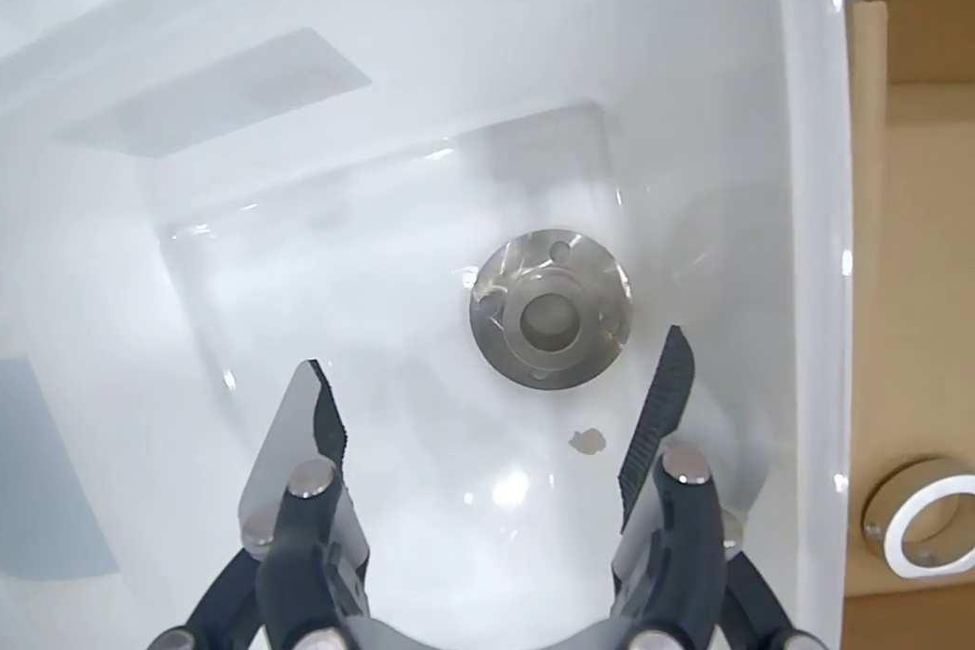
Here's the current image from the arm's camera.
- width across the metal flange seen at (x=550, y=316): 6.1 cm
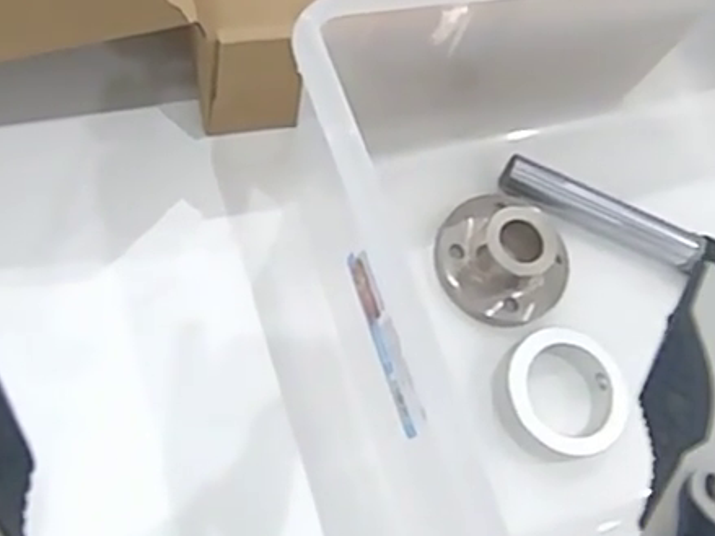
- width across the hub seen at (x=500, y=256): 5.6 cm
